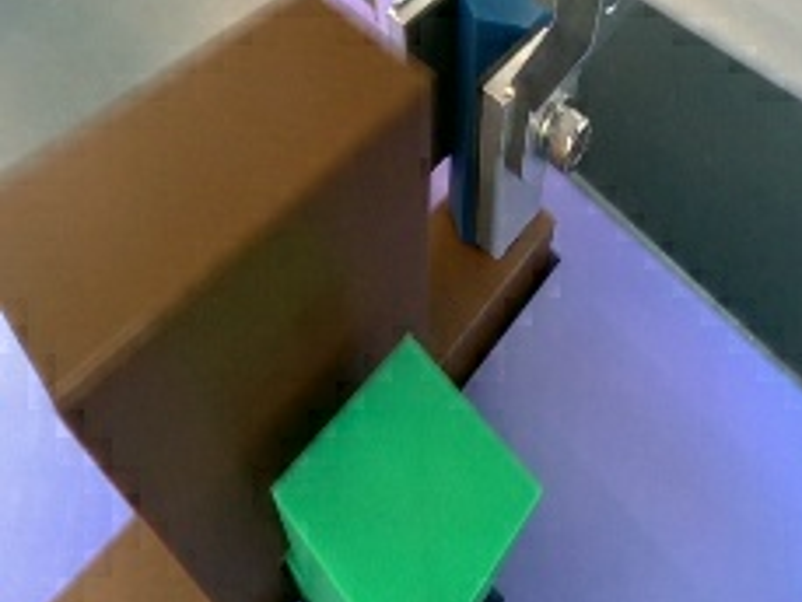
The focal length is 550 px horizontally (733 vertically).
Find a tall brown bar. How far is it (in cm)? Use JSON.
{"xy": [211, 271], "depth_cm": 6.2}
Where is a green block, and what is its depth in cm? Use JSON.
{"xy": [408, 530], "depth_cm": 8.1}
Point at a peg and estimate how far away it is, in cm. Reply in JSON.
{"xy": [474, 61], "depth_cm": 12.9}
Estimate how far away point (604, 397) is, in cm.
15.7
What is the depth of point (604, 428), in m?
0.152
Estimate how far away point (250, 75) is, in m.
0.077
